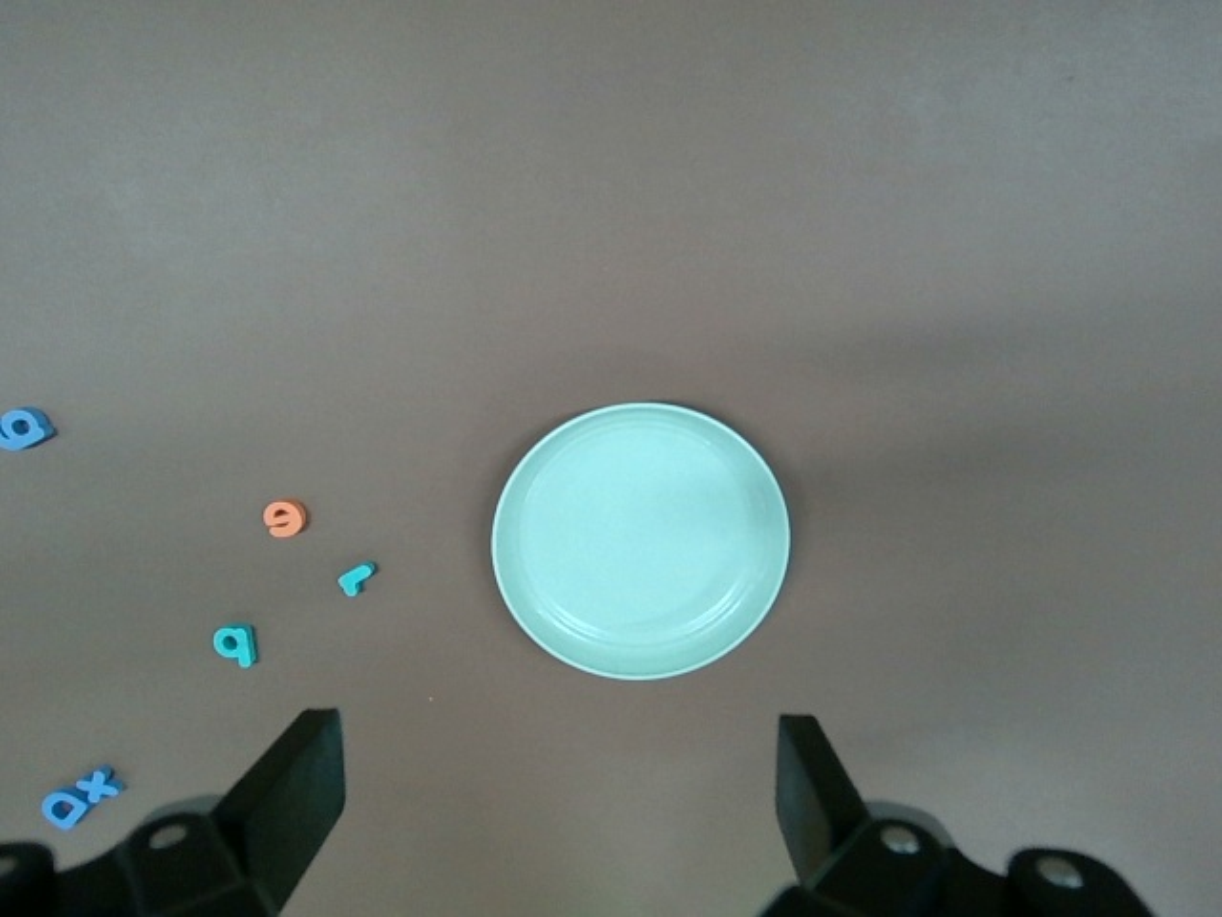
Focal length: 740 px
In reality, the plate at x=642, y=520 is 7.8 inches wide.
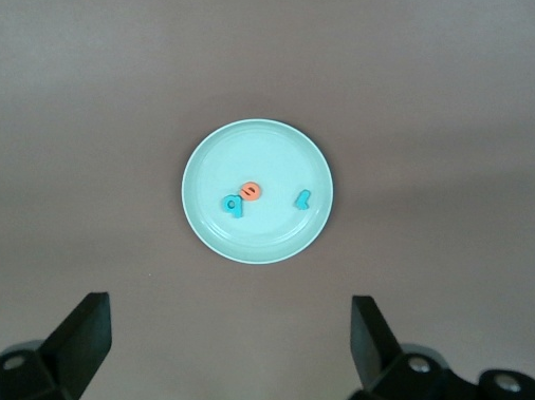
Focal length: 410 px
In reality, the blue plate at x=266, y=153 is 7.8 inches wide.
